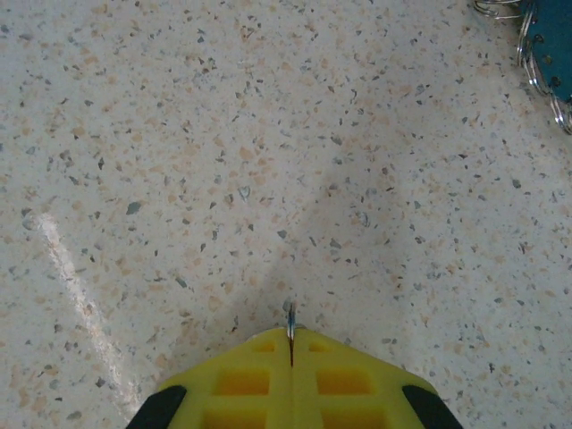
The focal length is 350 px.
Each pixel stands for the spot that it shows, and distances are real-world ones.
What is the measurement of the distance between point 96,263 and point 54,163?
1.42 inches

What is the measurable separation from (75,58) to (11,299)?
0.08 m

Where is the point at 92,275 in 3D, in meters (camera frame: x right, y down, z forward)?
(-0.059, 0.018, 0.106)

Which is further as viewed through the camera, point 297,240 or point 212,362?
point 297,240

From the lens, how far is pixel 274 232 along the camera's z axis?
0.12 meters

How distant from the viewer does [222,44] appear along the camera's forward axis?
0.423ft

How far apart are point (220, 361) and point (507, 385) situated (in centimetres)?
9.8

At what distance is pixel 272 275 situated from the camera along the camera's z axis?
4.42 inches

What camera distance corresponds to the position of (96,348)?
102mm

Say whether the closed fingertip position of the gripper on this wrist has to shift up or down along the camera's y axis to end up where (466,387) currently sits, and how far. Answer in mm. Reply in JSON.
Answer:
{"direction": "down", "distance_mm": 20}

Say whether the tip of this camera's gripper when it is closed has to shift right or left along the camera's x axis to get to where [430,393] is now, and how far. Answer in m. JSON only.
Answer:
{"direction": "right", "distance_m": 0.024}

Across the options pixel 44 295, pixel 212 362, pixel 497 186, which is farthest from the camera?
pixel 497 186

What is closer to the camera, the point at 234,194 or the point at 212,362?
the point at 212,362

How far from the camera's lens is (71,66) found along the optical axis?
12.0 cm

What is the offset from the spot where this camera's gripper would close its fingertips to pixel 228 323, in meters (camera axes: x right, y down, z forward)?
(-0.020, -0.002, 0.014)

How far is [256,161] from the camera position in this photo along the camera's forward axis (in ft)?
0.39

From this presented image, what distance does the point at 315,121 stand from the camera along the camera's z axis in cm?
12.6

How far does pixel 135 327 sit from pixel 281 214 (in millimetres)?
57

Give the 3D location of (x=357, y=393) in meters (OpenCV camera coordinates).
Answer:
(0.015, 0.037, 0.073)

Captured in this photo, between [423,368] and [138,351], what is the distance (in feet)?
0.29

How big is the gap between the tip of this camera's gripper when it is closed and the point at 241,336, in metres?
0.02

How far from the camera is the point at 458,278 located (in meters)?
0.12

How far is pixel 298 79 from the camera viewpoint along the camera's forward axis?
12.9 cm

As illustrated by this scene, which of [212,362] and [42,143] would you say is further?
[42,143]

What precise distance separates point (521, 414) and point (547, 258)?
0.176ft

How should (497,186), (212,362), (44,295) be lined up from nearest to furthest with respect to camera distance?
(212,362)
(44,295)
(497,186)

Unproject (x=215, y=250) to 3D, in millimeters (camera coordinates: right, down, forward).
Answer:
(-23, 10, 112)
